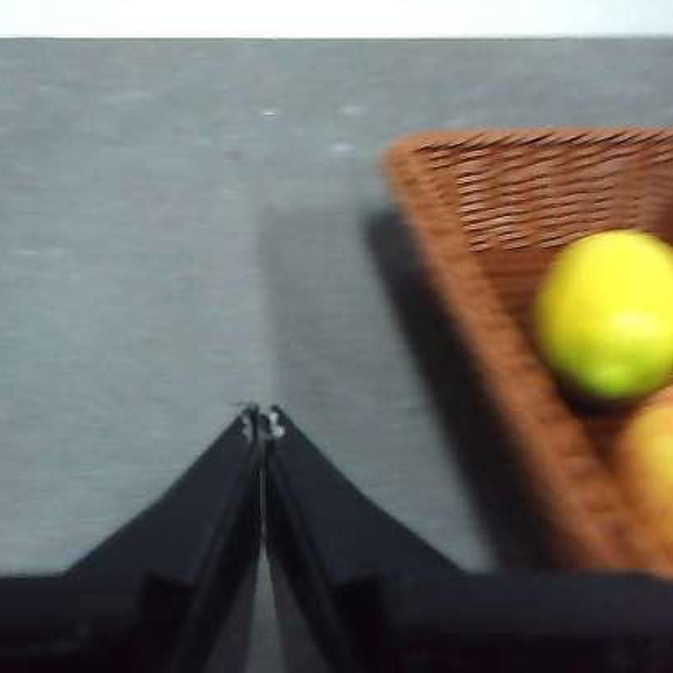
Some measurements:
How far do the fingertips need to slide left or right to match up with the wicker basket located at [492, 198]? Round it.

Right 12 cm.

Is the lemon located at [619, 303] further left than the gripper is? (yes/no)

No.

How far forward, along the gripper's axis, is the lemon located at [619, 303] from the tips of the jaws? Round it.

~13 cm.

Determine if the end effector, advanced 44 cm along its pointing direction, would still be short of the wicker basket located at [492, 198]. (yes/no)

No.

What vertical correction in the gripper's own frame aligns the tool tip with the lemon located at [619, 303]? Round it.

Down 3 cm.

